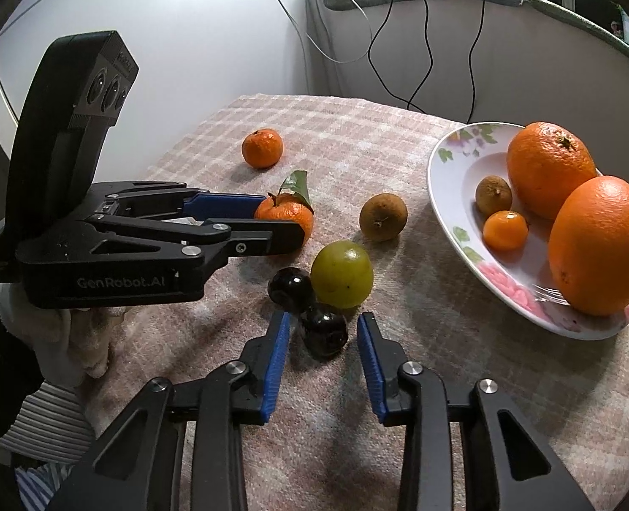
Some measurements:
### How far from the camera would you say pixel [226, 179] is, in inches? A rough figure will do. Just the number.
9

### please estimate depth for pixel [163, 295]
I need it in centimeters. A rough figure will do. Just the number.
8

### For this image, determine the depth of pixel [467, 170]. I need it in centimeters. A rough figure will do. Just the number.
15

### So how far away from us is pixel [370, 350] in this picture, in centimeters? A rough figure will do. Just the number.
9

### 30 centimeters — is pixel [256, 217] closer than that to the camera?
yes

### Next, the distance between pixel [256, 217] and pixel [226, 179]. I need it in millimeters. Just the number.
110

